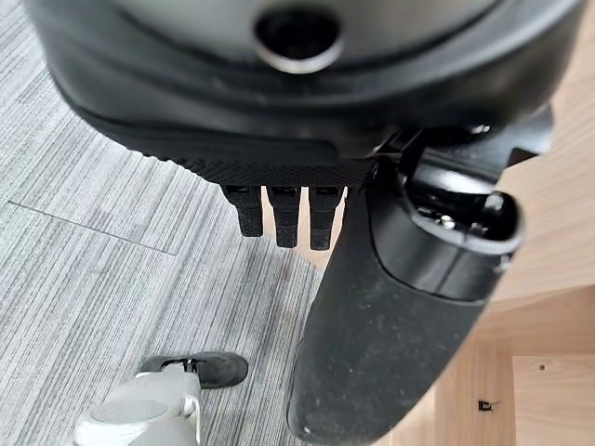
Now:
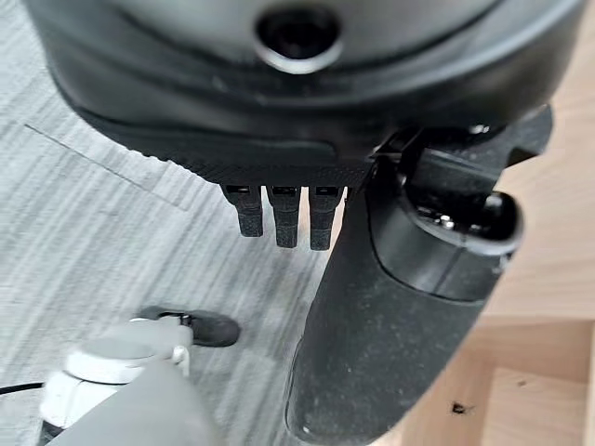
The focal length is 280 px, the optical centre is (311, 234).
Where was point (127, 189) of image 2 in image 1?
[115, 244]
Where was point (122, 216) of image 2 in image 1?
[113, 273]
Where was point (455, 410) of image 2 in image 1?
[481, 407]
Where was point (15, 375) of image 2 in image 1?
out of view
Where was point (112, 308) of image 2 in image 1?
[114, 367]
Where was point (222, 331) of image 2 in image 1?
[229, 369]
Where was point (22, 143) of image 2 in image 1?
[7, 219]
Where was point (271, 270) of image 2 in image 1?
[269, 299]
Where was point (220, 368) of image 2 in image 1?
[233, 408]
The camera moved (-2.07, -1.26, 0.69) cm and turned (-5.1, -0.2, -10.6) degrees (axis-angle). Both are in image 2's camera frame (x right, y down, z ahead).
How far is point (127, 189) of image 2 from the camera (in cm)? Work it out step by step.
Match in image 1: (115, 244)
Lens distortion: small
With the camera's turn undone = (115, 244) rotated by (5.1, 0.2, 10.6) degrees = (119, 183)
Parallax in x = 119 − 127 = -8 px, too small to triangulate
Estimated depth ≈ 54.7 cm
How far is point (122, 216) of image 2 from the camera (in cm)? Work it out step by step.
Match in image 1: (113, 273)
Lens distortion: small
With the camera's turn undone = (113, 273) rotated by (5.1, 0.2, 10.6) degrees = (113, 211)
Parallax in x = 113 − 122 = -9 px, too small to triangulate
Estimated depth ≈ 53.6 cm
